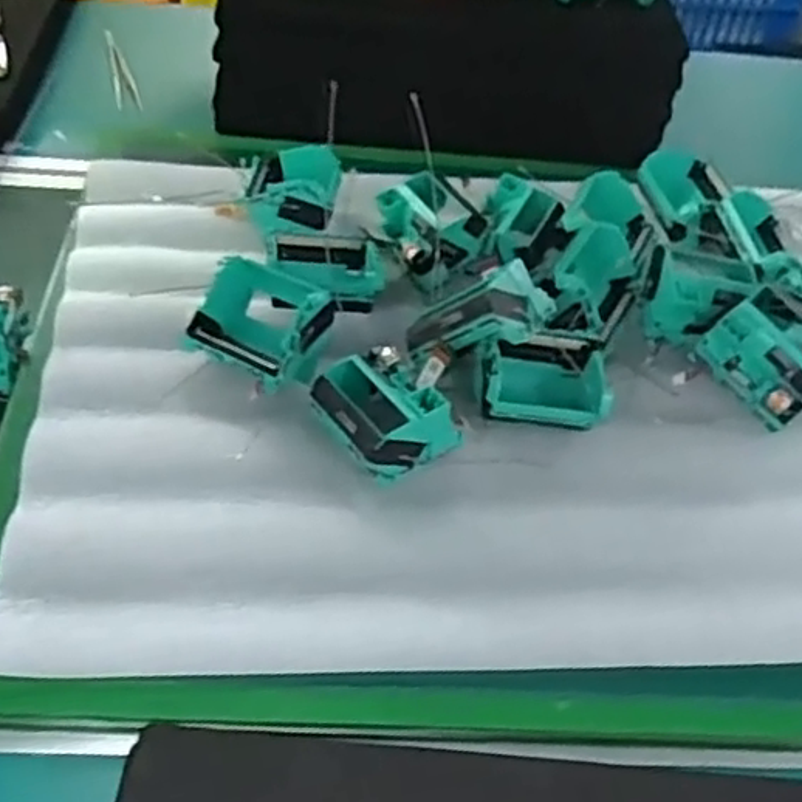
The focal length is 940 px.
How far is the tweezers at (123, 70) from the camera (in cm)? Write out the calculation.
Opposite edges: (107, 29), (123, 109)
Real span across the line of sight ≈ 6.9 cm
Span in the image = √((123 − 107)² + (109 − 29)²) = 82 px
Depth = focal length × real span / span in the image = 940 × 6.9 / 82 = 79.1 cm
